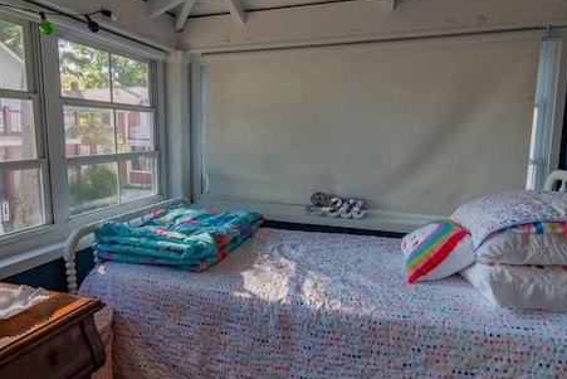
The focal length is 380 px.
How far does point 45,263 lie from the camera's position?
1583 mm

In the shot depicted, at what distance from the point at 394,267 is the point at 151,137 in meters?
1.76

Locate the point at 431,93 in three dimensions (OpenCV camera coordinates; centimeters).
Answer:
(83, -54, 226)

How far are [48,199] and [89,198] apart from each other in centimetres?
29

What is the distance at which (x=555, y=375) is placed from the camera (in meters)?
1.16

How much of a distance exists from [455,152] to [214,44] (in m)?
1.62

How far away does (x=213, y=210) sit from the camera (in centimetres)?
221

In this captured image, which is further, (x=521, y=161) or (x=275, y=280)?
(x=521, y=161)

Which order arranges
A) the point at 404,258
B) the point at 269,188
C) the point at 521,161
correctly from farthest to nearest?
the point at 269,188
the point at 521,161
the point at 404,258

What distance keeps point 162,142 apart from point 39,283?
1299 millimetres

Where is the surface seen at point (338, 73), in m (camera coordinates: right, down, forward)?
(0.33, -0.72, 2.38)

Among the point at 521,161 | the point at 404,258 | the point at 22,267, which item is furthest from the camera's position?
the point at 521,161

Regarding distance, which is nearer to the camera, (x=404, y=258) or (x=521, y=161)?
(x=404, y=258)

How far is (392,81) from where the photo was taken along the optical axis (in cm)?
231

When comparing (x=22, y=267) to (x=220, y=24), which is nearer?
(x=22, y=267)

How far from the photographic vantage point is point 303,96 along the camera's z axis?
245 centimetres

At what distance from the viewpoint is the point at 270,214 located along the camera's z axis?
252 cm

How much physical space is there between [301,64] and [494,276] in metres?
1.65

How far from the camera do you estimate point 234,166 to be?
2647mm

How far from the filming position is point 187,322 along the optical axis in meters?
1.41

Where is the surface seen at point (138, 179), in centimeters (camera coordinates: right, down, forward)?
(-98, -7, 242)

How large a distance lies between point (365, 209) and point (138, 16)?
178 cm

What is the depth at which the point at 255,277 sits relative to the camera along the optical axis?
5.11 ft
